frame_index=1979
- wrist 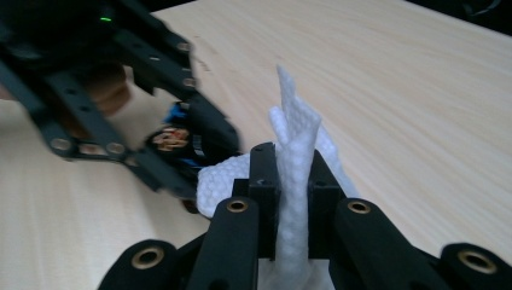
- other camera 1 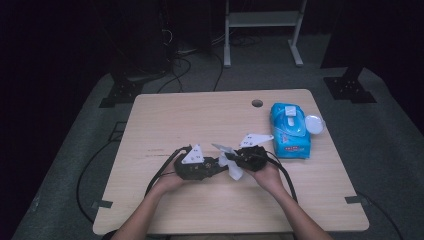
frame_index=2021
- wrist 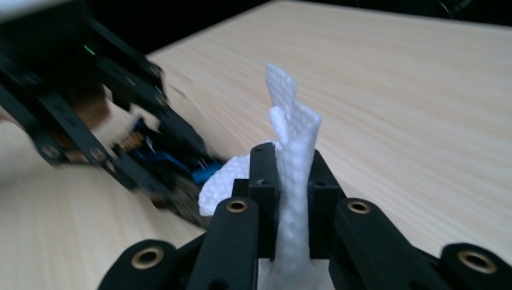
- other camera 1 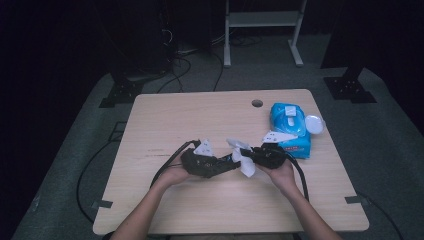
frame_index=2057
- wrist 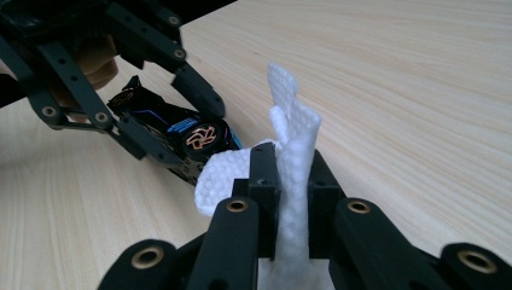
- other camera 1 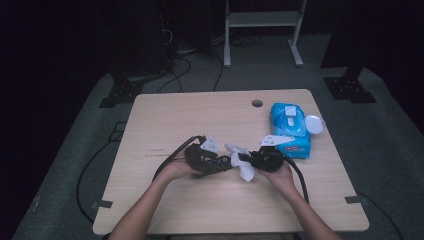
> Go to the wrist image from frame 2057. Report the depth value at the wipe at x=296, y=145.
Approximately 9.1 cm.
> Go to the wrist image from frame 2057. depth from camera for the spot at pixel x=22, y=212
Maybe 21.9 cm.
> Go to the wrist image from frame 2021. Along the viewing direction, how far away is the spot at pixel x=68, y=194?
Looks like 24.4 cm.
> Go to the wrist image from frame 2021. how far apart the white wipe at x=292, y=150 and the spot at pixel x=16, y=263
That's roughly 23.9 cm.
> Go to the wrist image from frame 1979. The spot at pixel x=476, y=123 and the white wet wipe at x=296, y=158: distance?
About 22.7 cm.
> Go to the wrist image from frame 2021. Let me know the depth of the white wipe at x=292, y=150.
Maybe 9.1 cm.
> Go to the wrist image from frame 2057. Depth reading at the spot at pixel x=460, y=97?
20.6 cm from the camera.
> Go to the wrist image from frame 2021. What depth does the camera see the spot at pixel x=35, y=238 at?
21.2 cm or so.
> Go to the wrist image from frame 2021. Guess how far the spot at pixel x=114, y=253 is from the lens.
The depth is 18.9 cm.
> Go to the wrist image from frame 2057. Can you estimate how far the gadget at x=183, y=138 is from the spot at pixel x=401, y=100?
Close to 18.0 cm.
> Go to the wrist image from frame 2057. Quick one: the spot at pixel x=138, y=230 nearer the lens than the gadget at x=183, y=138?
No
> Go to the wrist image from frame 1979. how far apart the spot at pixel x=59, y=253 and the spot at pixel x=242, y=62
Looks like 24.0 cm.
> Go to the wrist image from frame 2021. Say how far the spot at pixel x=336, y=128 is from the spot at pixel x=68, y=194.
Roughly 25.7 cm in a straight line.
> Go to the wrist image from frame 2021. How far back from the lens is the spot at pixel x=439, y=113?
Roughly 22.9 cm.
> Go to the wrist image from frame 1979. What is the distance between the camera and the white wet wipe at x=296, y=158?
Approximately 8.8 cm.
